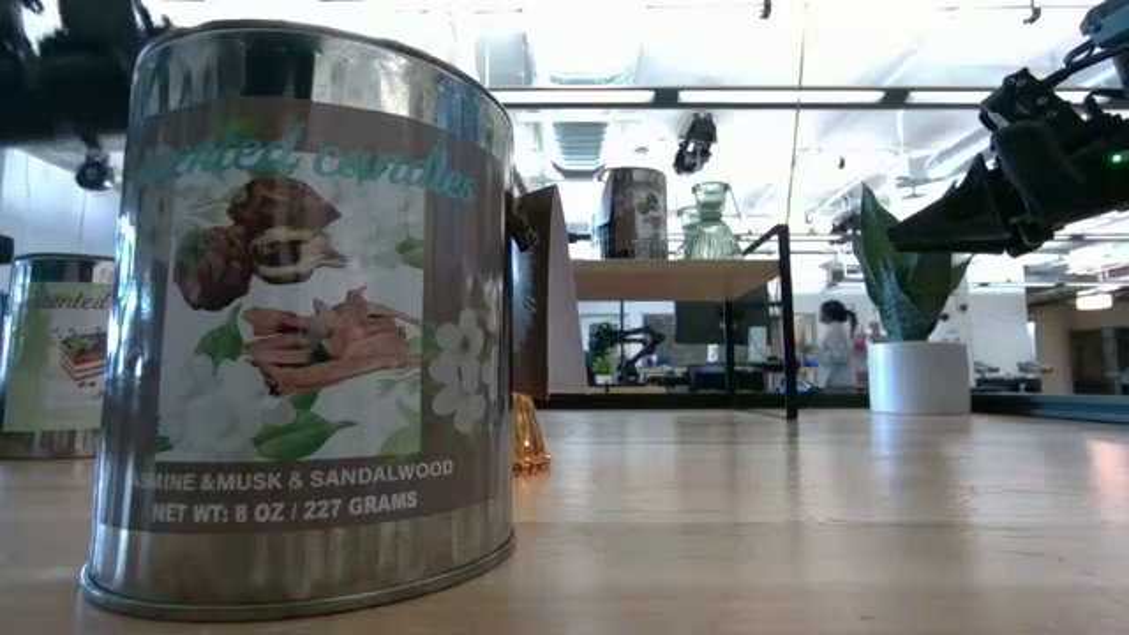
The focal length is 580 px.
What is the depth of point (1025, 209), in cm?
34.4
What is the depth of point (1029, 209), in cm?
34.3
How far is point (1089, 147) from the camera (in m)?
0.380
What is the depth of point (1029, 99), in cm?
38.5
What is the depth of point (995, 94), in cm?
41.2
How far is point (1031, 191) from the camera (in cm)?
34.3
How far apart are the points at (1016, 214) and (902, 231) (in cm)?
7.3
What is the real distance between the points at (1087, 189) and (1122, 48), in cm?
9.1
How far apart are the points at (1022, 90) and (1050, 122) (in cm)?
3.0
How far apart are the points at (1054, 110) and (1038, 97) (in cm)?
1.4
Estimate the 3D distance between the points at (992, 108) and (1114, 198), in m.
0.096
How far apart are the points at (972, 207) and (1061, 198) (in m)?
0.069
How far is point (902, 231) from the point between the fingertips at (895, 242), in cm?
3.2
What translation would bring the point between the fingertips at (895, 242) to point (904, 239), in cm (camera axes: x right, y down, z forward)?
-1.1, 0.1, -3.1
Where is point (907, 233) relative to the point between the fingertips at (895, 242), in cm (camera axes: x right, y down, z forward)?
-1.0, -0.2, -3.3
